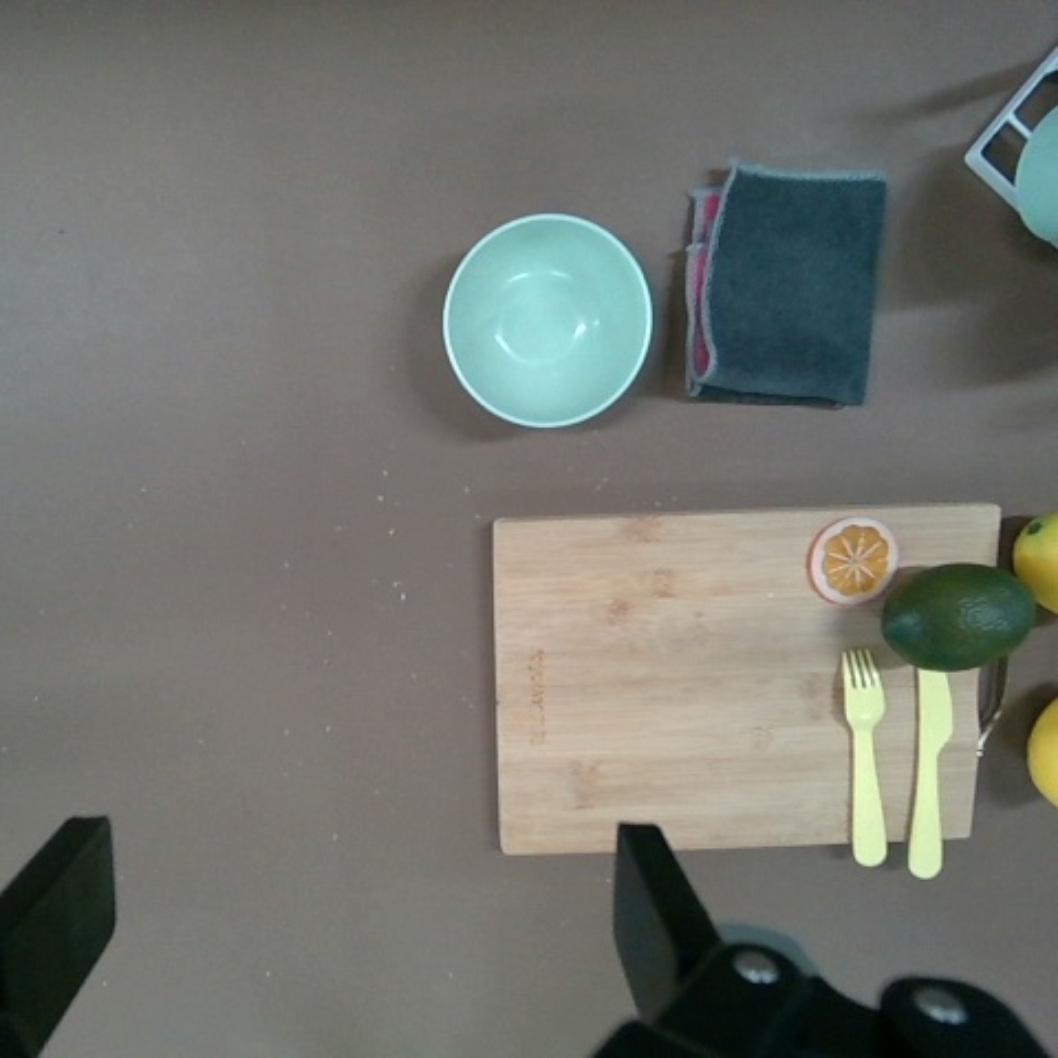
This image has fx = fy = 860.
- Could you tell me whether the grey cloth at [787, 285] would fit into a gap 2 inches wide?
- Nope.
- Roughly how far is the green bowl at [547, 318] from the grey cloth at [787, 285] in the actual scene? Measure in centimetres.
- About 14.8 centimetres, straight-line.
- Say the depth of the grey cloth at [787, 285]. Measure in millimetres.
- Looks like 521 millimetres.
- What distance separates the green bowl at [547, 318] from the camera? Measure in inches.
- 20.9 inches, roughly.
